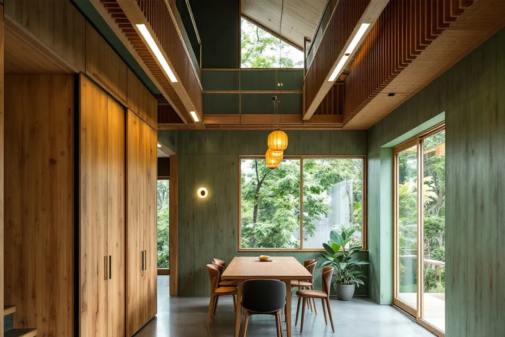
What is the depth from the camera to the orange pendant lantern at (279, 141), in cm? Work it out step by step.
Opposite edges: (277, 129), (277, 150)
Actual span across the view ≈ 29.4 cm
Apparent span = 150 - 129 = 21 px
Focal length ≈ 410 px
Distance = focal length * actual span / apparent span = 410 * 29.4 / 21 = 574.0 cm
